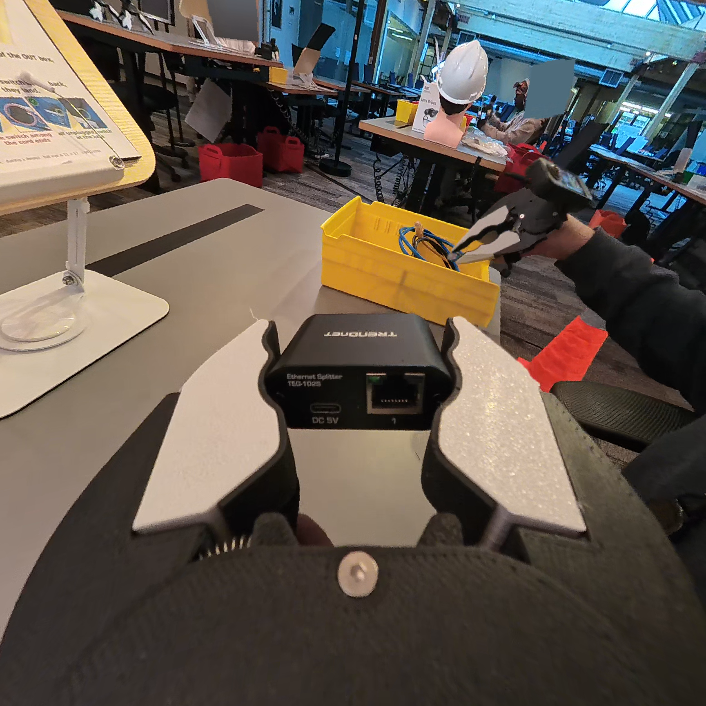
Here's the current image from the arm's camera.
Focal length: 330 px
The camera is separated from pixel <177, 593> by 2 inches.
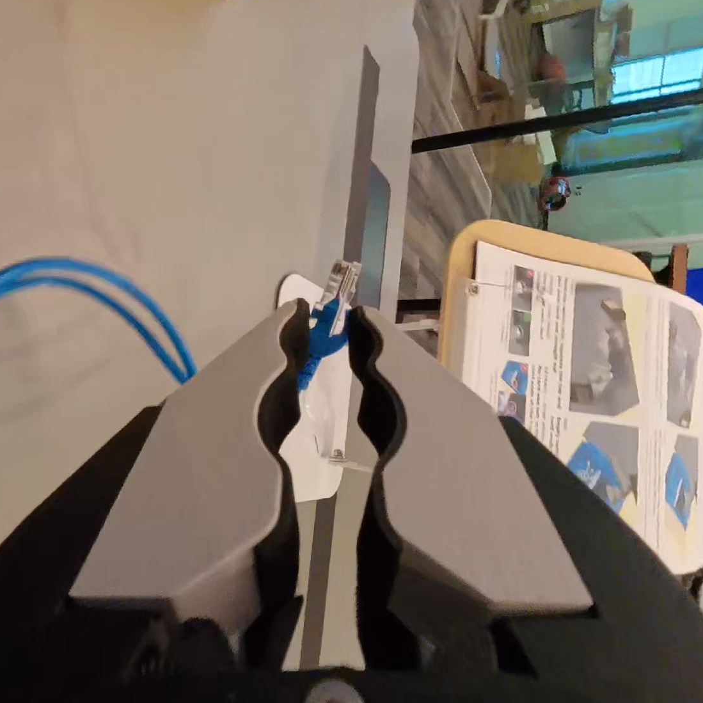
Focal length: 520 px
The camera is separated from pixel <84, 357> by 12 inches.
